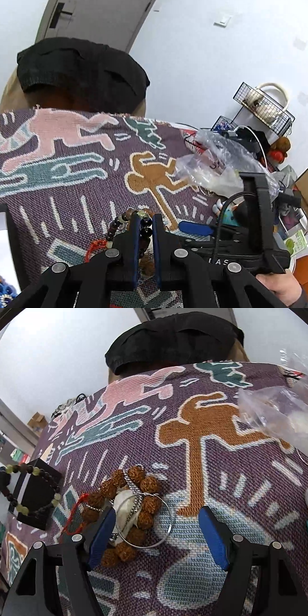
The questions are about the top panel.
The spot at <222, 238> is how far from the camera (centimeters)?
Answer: 22.2 cm
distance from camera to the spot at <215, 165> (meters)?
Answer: 0.414 m
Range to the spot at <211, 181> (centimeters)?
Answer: 34.7 cm
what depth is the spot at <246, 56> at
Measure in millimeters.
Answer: 735 mm
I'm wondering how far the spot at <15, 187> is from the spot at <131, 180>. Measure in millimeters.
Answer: 206 mm
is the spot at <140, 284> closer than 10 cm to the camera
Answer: no
